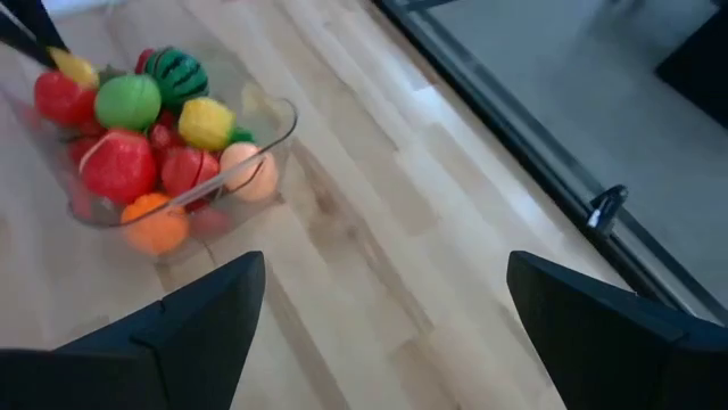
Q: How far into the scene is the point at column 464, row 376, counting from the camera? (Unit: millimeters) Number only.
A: 322
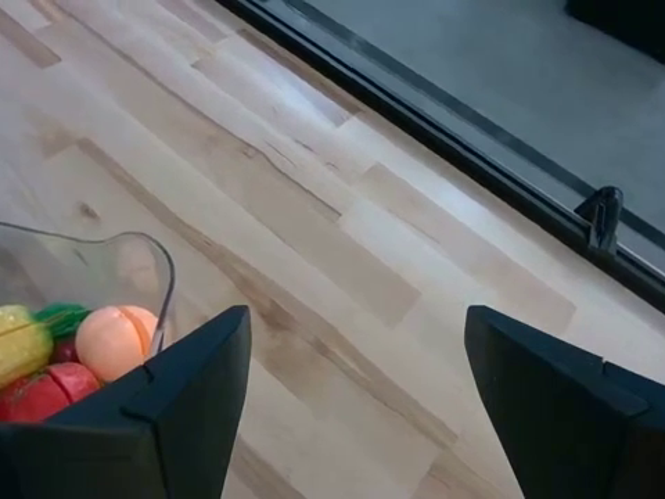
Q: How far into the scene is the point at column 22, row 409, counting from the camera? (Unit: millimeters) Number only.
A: 239
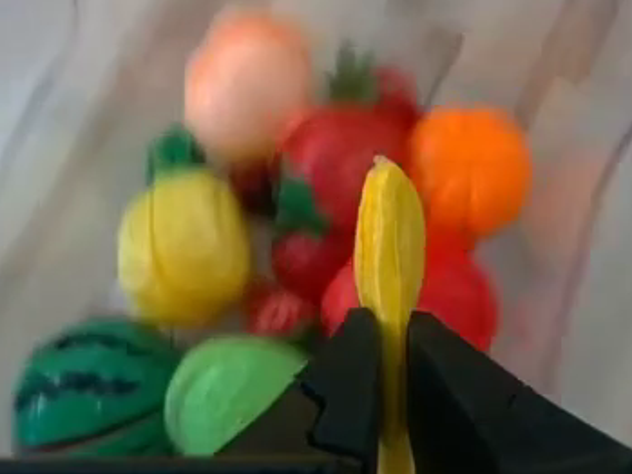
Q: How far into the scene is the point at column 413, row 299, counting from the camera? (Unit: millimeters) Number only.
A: 105
